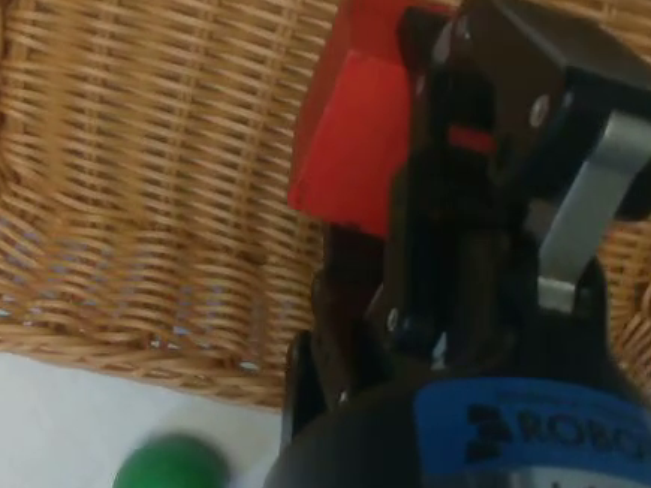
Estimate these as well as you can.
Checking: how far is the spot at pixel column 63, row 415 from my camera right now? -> Somewhere near 36.9cm.
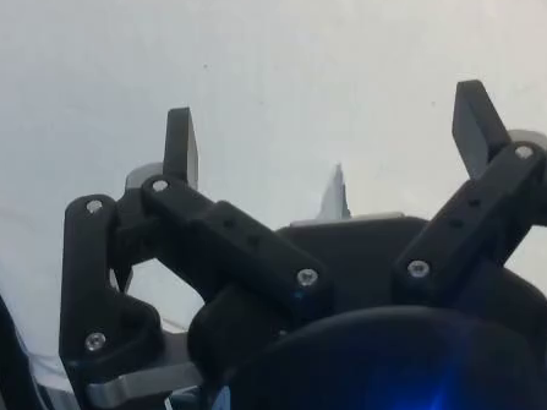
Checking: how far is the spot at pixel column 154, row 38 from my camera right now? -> Somewhere near 59.7cm.
